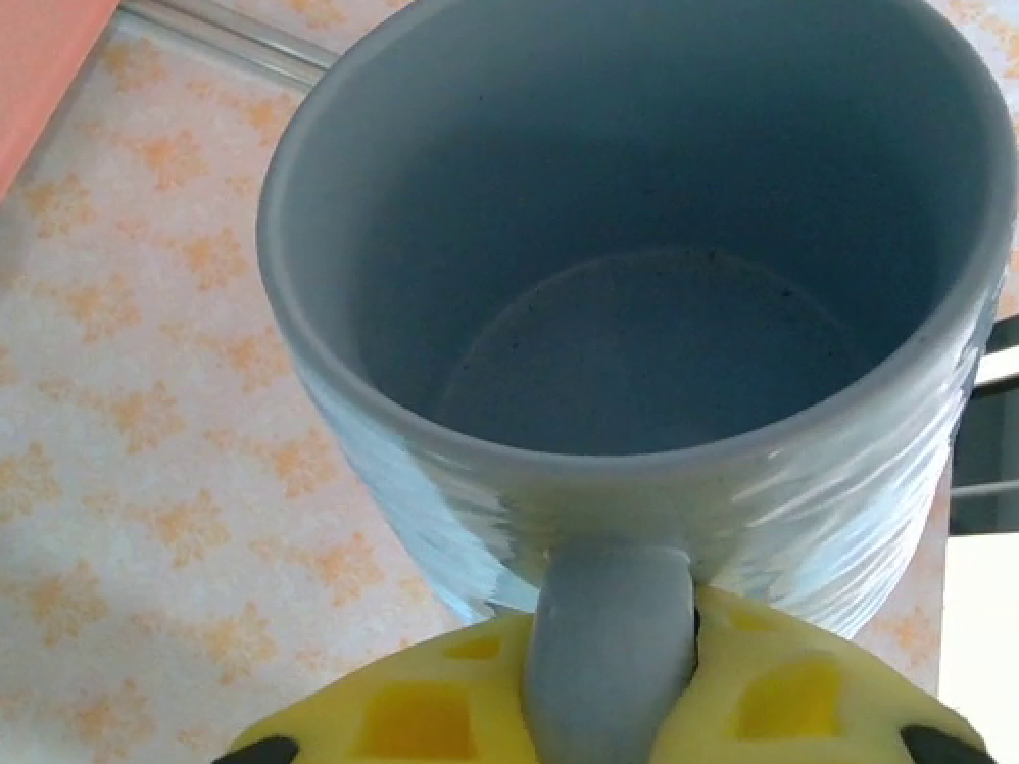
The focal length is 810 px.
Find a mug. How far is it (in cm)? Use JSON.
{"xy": [634, 233], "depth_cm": 15.6}
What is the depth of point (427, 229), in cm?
13.6
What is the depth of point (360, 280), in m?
0.12
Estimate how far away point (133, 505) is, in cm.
61.0
